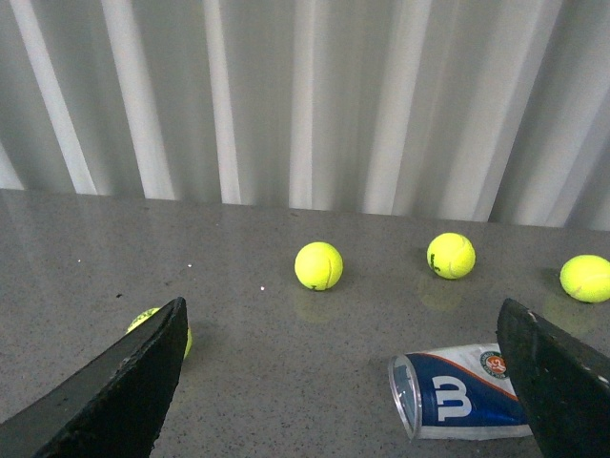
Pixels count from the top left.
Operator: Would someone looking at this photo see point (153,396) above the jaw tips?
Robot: No.
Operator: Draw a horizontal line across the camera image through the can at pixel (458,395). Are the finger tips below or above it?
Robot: Above.
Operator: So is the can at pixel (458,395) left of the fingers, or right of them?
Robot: Right.
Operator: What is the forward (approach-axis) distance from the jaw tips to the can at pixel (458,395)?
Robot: 14.3 cm.
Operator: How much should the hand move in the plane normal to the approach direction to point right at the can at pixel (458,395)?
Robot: Right: 13.0 cm, down: 22.4 cm.
